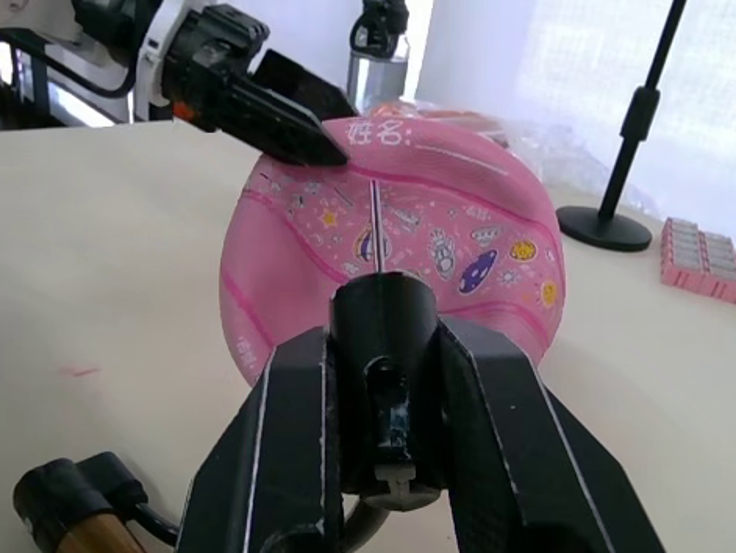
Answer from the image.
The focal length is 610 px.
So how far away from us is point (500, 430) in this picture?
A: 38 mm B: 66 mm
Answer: B: 66 mm
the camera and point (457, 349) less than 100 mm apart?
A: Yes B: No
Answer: A: Yes
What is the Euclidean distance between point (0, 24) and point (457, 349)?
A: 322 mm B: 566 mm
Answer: A: 322 mm
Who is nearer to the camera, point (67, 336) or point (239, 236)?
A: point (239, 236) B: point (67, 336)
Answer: A: point (239, 236)
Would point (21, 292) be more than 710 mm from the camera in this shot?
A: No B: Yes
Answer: A: No
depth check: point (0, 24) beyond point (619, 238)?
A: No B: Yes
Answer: A: No
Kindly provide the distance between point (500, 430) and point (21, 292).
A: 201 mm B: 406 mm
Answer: B: 406 mm
